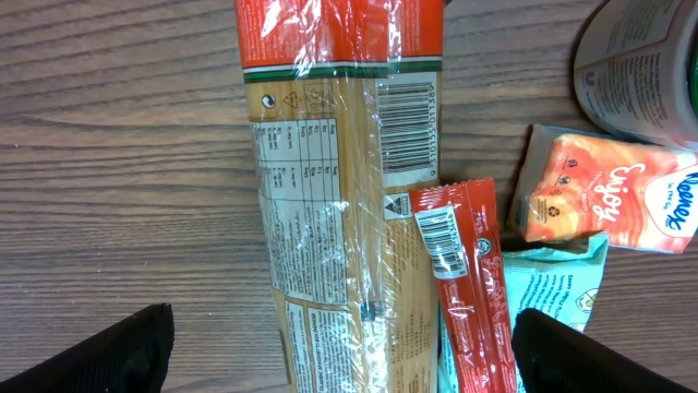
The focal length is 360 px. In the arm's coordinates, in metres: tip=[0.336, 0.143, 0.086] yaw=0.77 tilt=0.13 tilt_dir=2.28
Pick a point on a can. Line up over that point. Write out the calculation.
Can: pixel (644, 66)
Where the gripper would land: (345, 238)
Offset right in the picture ≈ 0.100 m
Offset up in the picture ≈ 0.069 m
Picture right, in the arm's axes = (cos(yaw), sin(yaw)) = (cos(0.77), sin(0.77)) = (0.718, 0.696)
Picture up, in the arm's axes = (-sin(yaw), cos(yaw)) = (-0.696, 0.718)
Move = offset right × picture right + offset up × picture up = 0.100 × (0.718, 0.696) + 0.069 × (-0.696, 0.718) = (0.024, 0.119) m
Target = tip + move = (0.336, 0.143) + (0.024, 0.119) = (0.360, 0.262) m
Length of the move = √(0.024² + 0.119²) = 0.121 m
Lined up before the move (within 0.02 m)? 0.121 ≥ 0.02, so no
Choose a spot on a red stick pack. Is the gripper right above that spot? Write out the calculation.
Red stick pack: pixel (464, 285)
Where the gripper would land: (345, 238)
Offset right in the picture ≈ 0.051 m
Offset up in the picture ≈ -0.021 m
Picture right, in the arm's axes = (cos(yaw), sin(yaw)) = (cos(0.77), sin(0.77)) = (0.718, 0.696)
Picture up, in the arm's axes = (-sin(yaw), cos(yaw)) = (-0.696, 0.718)
Move = offset right × picture right + offset up × picture up = 0.051 × (0.718, 0.696) + (-0.021) × (-0.696, 0.718) = (0.051, 0.020) m
Target = tip + move = (0.336, 0.143) + (0.051, 0.020) = (0.387, 0.163) m
Length of the move = √(0.051² + 0.020²) = 0.055 m
Lined up (within 0.02 m)? 0.055 ≥ 0.02, so no
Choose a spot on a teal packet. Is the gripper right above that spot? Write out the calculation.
Teal packet: pixel (545, 295)
Where the gripper would land: (345, 238)
Offset right in the picture ≈ 0.090 m
Offset up in the picture ≈ -0.029 m
Picture right, in the arm's axes = (cos(yaw), sin(yaw)) = (cos(0.77), sin(0.77)) = (0.718, 0.696)
Picture up, in the arm's axes = (-sin(yaw), cos(yaw)) = (-0.696, 0.718)
Move = offset right × picture right + offset up × picture up = 0.090 × (0.718, 0.696) + (-0.029) × (-0.696, 0.718) = (0.085, 0.042) m
Target = tip + move = (0.336, 0.143) + (0.085, 0.042) = (0.421, 0.185) m
Length of the move = √(0.085² + 0.042²) = 0.095 m
Lined up (within 0.02 m)? 0.095 ≥ 0.02, so no
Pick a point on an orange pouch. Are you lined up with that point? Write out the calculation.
Orange pouch: pixel (611, 202)
Where the gripper would land: (345, 238)
Offset right in the picture ≈ 0.116 m
Offset up in the picture ≈ 0.013 m
Picture right, in the arm's axes = (cos(yaw), sin(yaw)) = (cos(0.77), sin(0.77)) = (0.718, 0.696)
Picture up, in the arm's axes = (-sin(yaw), cos(yaw)) = (-0.696, 0.718)
Move = offset right × picture right + offset up × picture up = 0.116 × (0.718, 0.696) + 0.013 × (-0.696, 0.718) = (0.074, 0.090) m
Target = tip + move = (0.336, 0.143) + (0.074, 0.090) = (0.410, 0.233) m
Length of the move = √(0.074² + 0.090²) = 0.117 m
Lined up (within 0.02 m)? 0.117 ≥ 0.02, so no
